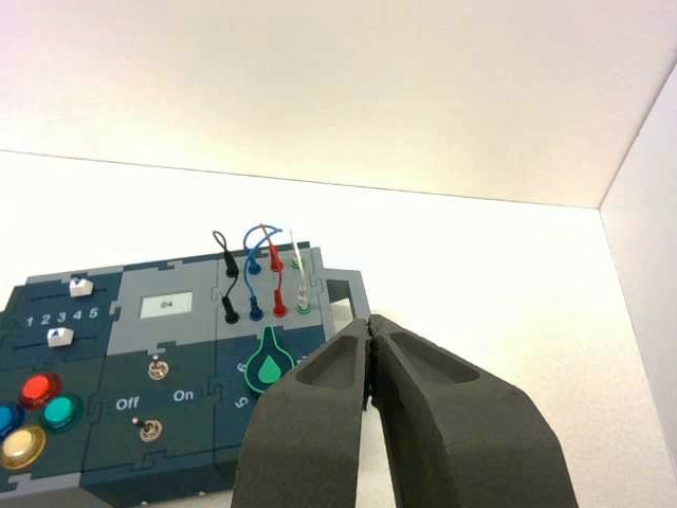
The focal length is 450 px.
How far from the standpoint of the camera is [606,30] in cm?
47.0

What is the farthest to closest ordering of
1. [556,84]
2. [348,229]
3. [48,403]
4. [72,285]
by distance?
1. [348,229]
2. [556,84]
3. [72,285]
4. [48,403]

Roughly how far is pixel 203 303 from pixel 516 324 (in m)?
0.344

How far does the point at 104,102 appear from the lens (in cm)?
65.7

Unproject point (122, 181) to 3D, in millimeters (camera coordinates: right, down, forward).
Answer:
(-334, -112, 696)

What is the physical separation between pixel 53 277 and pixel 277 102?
343 mm

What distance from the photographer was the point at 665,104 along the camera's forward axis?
49.5 centimetres

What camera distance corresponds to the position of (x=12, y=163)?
29.12 inches

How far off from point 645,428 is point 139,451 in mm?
462

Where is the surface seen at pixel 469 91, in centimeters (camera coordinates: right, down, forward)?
(15.9, -19.8, 54.4)

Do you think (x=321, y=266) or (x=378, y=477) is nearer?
(x=378, y=477)

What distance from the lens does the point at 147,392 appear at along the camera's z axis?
1.244ft

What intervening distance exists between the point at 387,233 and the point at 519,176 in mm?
198

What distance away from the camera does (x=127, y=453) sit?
0.344 m

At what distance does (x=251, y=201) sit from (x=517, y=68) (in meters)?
0.388

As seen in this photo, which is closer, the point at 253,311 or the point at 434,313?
the point at 253,311

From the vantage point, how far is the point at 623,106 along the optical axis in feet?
1.715

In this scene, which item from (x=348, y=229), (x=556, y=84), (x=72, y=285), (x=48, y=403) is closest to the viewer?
(x=48, y=403)

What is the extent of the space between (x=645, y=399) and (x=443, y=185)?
35.5 cm

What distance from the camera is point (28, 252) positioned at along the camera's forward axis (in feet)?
1.959

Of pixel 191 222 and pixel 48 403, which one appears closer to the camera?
pixel 48 403

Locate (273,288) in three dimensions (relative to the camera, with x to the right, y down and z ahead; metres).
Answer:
(-0.065, 0.034, 0.450)

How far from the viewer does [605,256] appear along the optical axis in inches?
22.73
